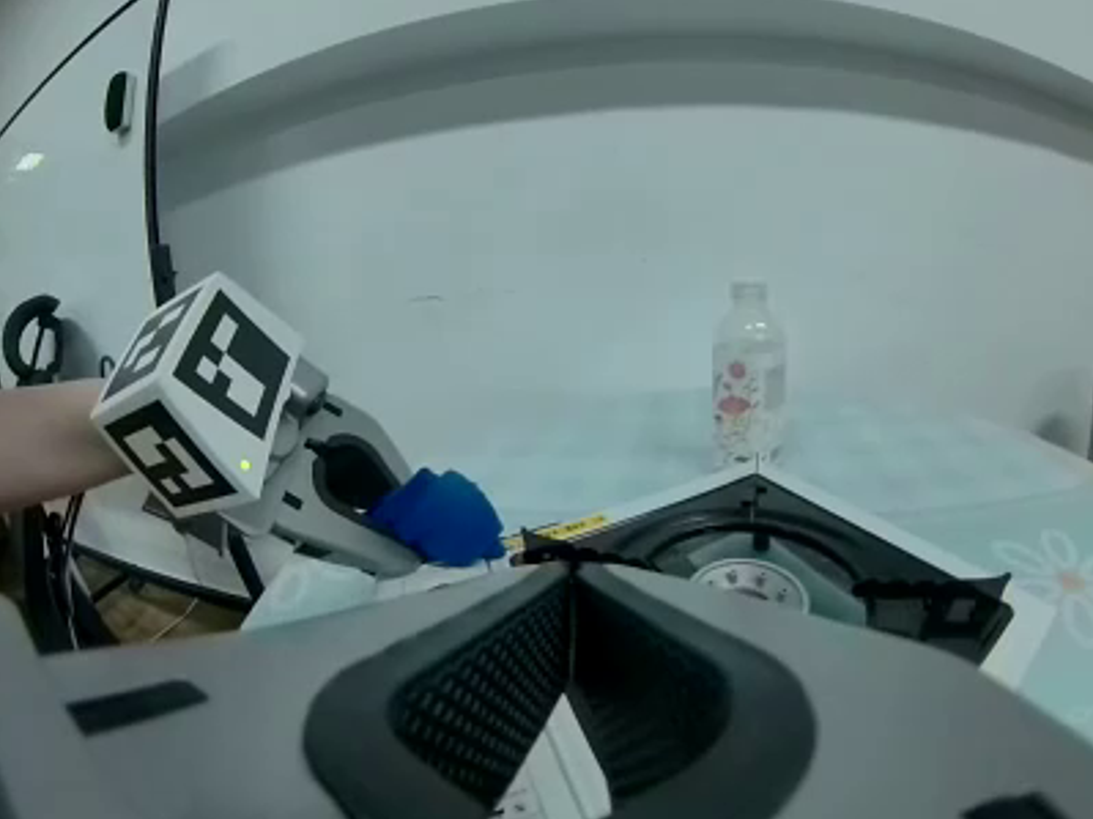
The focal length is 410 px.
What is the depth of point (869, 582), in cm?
16.9
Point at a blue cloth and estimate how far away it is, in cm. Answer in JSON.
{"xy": [436, 516], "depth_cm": 22.7}
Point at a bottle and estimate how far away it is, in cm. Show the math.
Location: (749, 341)
Endpoints: (713, 373), (784, 373)
Apparent size = 784 - 713 = 71 px
Real size: about 7.8 cm
Distance = focal length * real size / apparent size = 410 * 7.8 / 71 = 45.0 cm
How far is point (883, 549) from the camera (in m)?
0.209
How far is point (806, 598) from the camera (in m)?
0.187
